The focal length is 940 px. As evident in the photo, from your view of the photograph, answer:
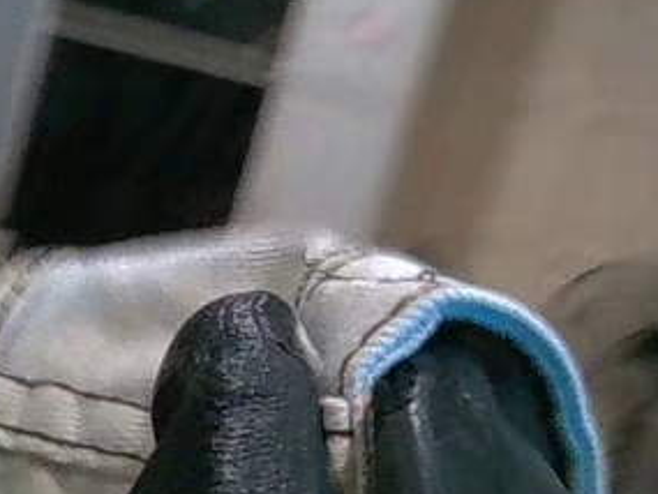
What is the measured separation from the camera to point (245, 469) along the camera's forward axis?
0.065 meters

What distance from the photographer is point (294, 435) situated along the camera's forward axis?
0.228 feet

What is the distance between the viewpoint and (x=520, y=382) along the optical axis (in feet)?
0.288

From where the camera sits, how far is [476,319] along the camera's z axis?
8.6cm
